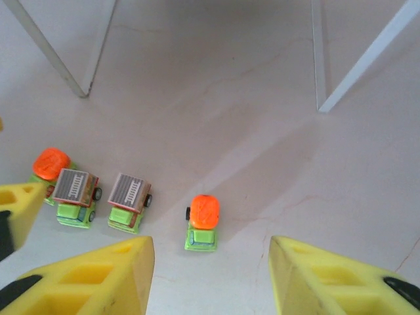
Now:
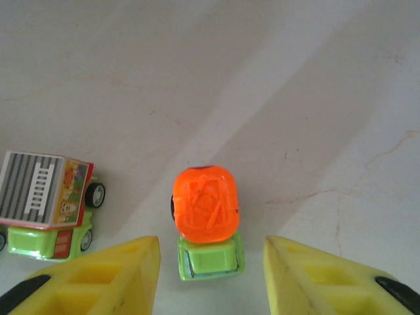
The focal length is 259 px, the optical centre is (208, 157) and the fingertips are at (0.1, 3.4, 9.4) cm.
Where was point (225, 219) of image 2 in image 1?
[212, 219]
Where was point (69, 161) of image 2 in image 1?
[146, 182]
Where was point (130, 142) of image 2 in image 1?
[168, 176]
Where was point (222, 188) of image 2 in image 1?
[213, 205]
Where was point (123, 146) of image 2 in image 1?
[164, 178]
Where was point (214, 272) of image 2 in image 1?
[203, 242]
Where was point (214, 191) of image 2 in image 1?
[209, 206]
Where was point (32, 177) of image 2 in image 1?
[129, 186]
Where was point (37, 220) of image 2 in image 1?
[130, 205]
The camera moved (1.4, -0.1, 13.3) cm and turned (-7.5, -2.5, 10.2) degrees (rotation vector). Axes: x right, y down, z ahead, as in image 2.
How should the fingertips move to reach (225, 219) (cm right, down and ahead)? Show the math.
Same point in image 1: (212, 219)
Lens distortion: small
Without the rotation = (212, 219) rotated by (7.5, 2.5, -10.2) degrees = (231, 182)
Disparity in y = 182 − 219 = -37 px
Pixels from centre = 182 − 157 = 25 px
Depth = (focal length × move down − pixels from centre × move ahead) ÷ disparity = (259 × (-0.1) − 25 × 13.3) ÷ (-37) = (-25.9 − 332.5) ÷ (-37) = -358.4 ÷ (-37) = 9.7 cm
Right of the camera = (x − centre x) × depth ÷ focal length = (225 − 208) × 9.7 ÷ 259 = 0.6 cm
Down from the camera = (y − centre y) × depth ÷ focal length = (219 − 157) × 9.7 ÷ 259 = 2.3 cm
Offset = (right, down, depth) − fingertips = (0.6, 2.3, 9.7) − (0.1, 3.4, 9.4) = (0.5, -1.1, 0.3) cm
Is that point where the fingertips would close? maybe
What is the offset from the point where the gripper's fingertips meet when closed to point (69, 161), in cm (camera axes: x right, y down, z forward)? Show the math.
Same point in image 1: (146, 182)
Lens distortion: small
Without the rotation = (146, 182) rotated by (7.5, 2.5, -10.2) degrees = (160, 158)
Disparity in x = 160 − 69 = 91 px
Pixels from centre = 160 − 208 = -48 px
Depth = (focal length × move right − pixels from centre × move ahead) ÷ disparity = (259 × 1.4 − (-48) × 13.3) ÷ 91 = (362.6 − (-638.4)) ÷ 91 = 1001 ÷ 91 = 11.0 cm
Right of the camera = (x − centre x) × depth ÷ focal length = (69 − 208) × 11.0 ÷ 259 = -5.9 cm
Down from the camera = (y − centre y) × depth ÷ focal length = (161 − 157) × 11.0 ÷ 259 = 0.2 cm
Offset = (right, down, depth) − fingertips = (-5.9, 0.2, 11.0) − (0.1, 3.4, 9.4) = (-6.0, -3.2, 1.6) cm
Is that point where the fingertips would close? no
